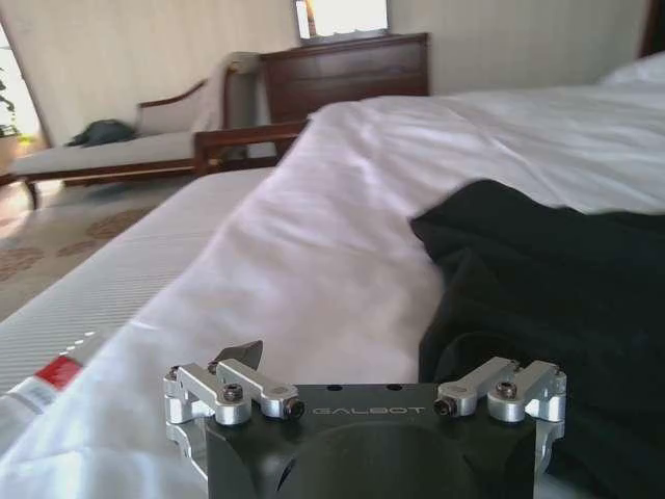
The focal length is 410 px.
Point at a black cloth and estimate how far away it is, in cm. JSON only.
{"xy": [100, 132], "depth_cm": 323.2}
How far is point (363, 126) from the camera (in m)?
1.011
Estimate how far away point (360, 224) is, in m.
0.415
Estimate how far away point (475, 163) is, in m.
0.565
